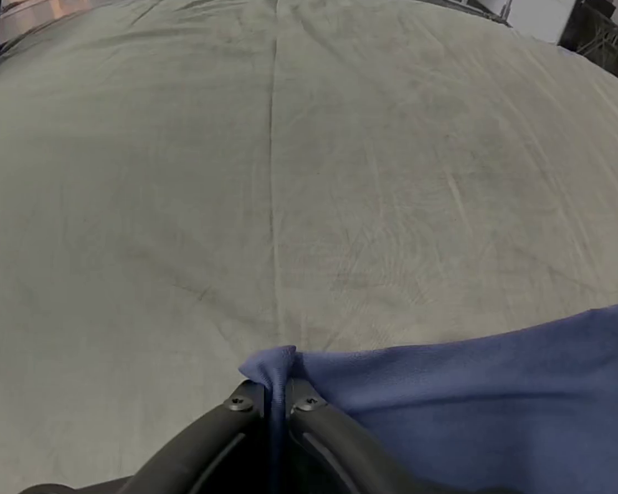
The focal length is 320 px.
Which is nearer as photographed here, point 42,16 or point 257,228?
point 257,228

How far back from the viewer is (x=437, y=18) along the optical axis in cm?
41.2

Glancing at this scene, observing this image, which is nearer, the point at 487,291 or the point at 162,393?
the point at 162,393

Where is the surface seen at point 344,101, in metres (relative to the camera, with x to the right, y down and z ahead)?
(0.029, -0.112, 0.226)

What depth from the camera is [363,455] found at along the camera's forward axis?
64mm

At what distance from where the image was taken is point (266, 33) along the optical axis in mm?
296

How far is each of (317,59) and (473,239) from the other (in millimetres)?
215

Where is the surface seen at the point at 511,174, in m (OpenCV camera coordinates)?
(0.152, -0.053, 0.204)

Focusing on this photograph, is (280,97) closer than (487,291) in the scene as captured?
No

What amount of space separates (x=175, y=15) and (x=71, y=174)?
327 mm

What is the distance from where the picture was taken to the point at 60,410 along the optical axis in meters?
0.095

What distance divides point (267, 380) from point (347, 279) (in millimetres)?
61

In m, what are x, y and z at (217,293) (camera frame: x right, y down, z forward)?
(-0.040, 0.021, 0.135)

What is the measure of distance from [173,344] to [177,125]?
0.152m

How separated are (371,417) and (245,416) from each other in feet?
0.179

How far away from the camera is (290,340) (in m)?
0.127

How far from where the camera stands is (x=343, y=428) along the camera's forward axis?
0.076 meters

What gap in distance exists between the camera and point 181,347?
0.120m

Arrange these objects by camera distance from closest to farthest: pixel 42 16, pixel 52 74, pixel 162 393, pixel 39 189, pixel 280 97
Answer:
pixel 162 393 < pixel 39 189 < pixel 280 97 < pixel 52 74 < pixel 42 16

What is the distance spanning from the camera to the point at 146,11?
36.1 centimetres

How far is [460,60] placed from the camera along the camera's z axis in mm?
314

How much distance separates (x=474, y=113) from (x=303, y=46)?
0.177 m

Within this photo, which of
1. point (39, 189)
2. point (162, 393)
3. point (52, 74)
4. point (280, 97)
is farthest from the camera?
point (52, 74)
